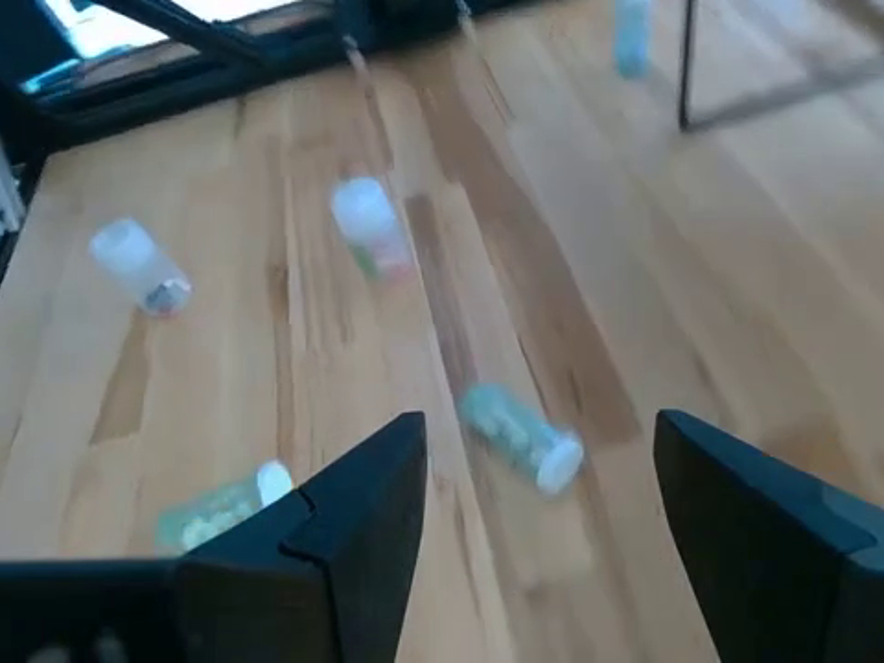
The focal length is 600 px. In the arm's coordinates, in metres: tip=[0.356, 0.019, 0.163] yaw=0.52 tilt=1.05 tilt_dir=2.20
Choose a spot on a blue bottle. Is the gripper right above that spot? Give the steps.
Blue bottle: at (636, 46)
Where the gripper would land: (605, 644)
Gap right in the image ~ 0.070 m
Gap up in the image ~ 0.405 m
Image right, in the arm's axes = (cos(yaw), sin(yaw)) = (cos(0.52), sin(0.52)) = (0.868, 0.497)
Image up, in the arm's axes = (-sin(yaw), cos(yaw)) = (-0.497, 0.868)
Move = gap right * image right + gap up * image up = 0.070 * (0.868, 0.497) + 0.405 * (-0.497, 0.868) = (-0.141, 0.386) m
Target = tip + move = (0.356, 0.019) + (-0.141, 0.386) = (0.215, 0.405) m
Distance to move = sqrt((-0.141)**2 + 0.386**2) = 0.411 m
Lined up (within 0.02 m)? 0.411 >= 0.02, so no
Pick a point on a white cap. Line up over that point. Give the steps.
White cap: at (566, 453)
Where the gripper would land: (605, 644)
Gap right in the image ~ -0.008 m
Gap up in the image ~ 0.074 m
Image right, in the arm's axes = (cos(yaw), sin(yaw)) = (cos(0.52), sin(0.52)) = (0.868, 0.497)
Image up, in the arm's axes = (-sin(yaw), cos(yaw)) = (-0.497, 0.868)
Move = gap right * image right + gap up * image up = -0.008 * (0.868, 0.497) + 0.074 * (-0.497, 0.868) = (-0.044, 0.060) m
Target = tip + move = (0.356, 0.019) + (-0.044, 0.060) = (0.312, 0.079) m
Distance to move = sqrt((-0.044)**2 + 0.060**2) = 0.074 m
Already lined up (within 0.02 m)? 0.074 >= 0.02, so no
